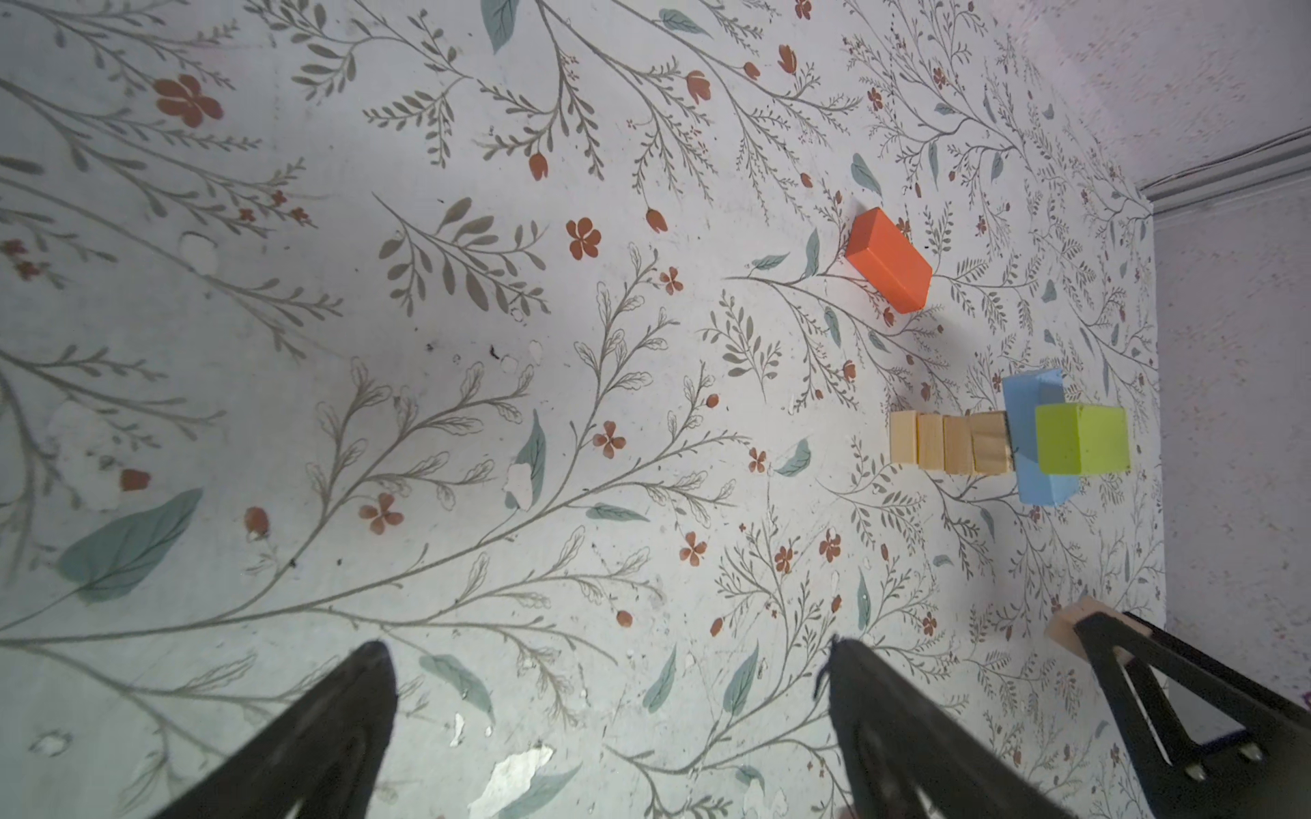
How wide is the red-orange block located at (885, 257) from the gripper's point of view, in centimetres? A rough figure will do.
Answer:
4 cm
If you stretched a string from the plain wood block located at (931, 422) straight to the light blue block located at (1035, 388), how long would it be, in centimetres? A rough figure will do.
Answer:
5 cm
Between the light blue block located at (1035, 388) and the red-orange block located at (885, 257), which is at greater depth?
Answer:
the red-orange block
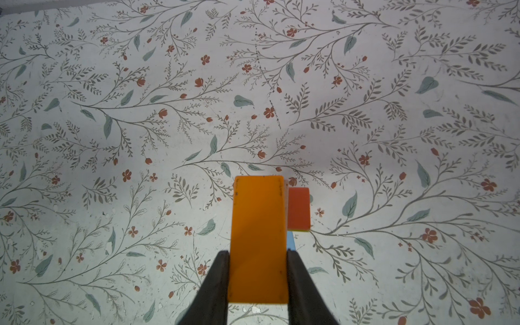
How wide is the orange block located at (259, 224) from the gripper's point of view, in centimetres? A rough figure will do.
Answer:
3 cm
